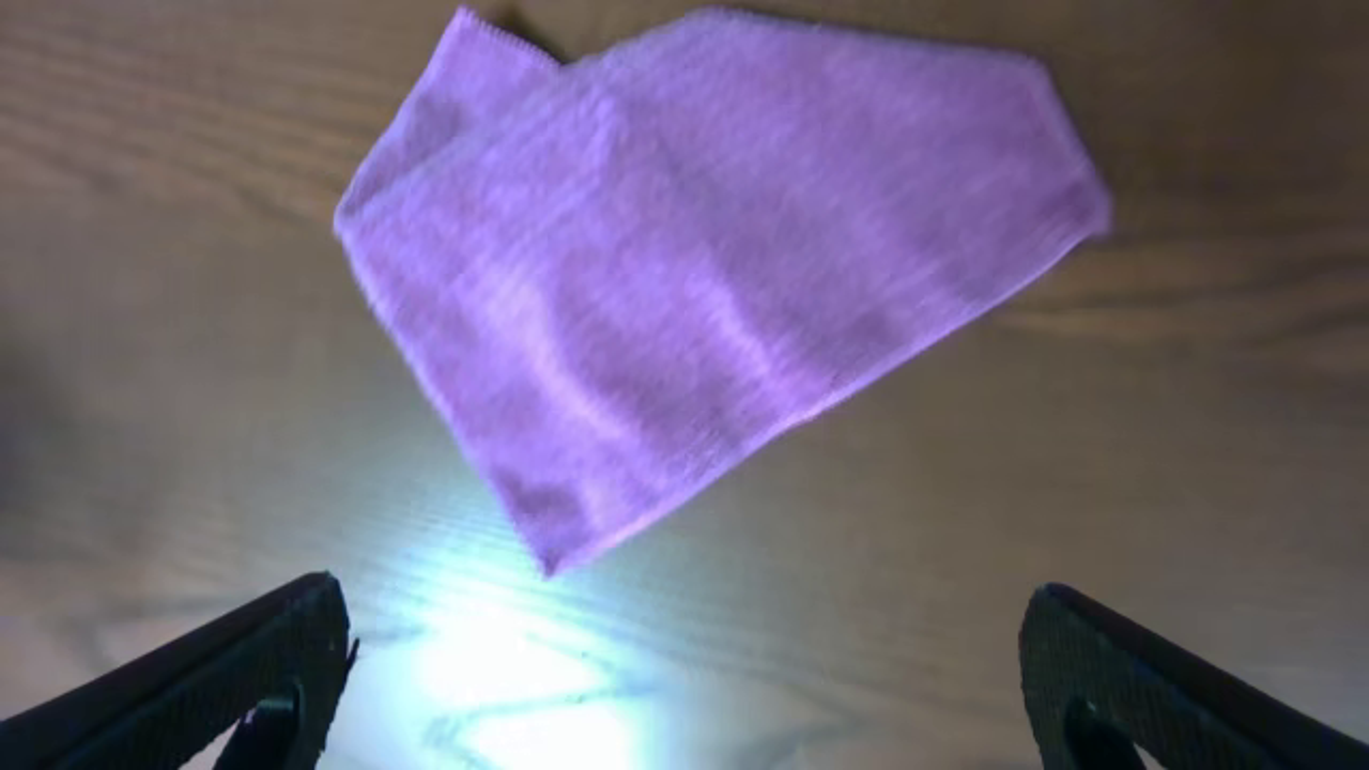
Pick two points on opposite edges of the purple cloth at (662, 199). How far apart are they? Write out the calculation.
Real size ≈ 24.9 cm
Edge pixels: (408, 361), (910, 42)
Size in the image = sqrt((910 - 408)^2 + (361 - 42)^2) = 595 px
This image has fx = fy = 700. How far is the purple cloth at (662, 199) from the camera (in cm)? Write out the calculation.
Distance from the camera = focal length * real size / size in the image = 700 * 24.9 / 595 = 29.3 cm
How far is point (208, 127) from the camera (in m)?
0.331
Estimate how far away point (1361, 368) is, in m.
0.269
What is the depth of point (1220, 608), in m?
0.277
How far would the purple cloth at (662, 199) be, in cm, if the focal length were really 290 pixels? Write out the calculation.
Distance from the camera = focal length * real size / size in the image = 290 * 24.9 / 595 = 12.1 cm
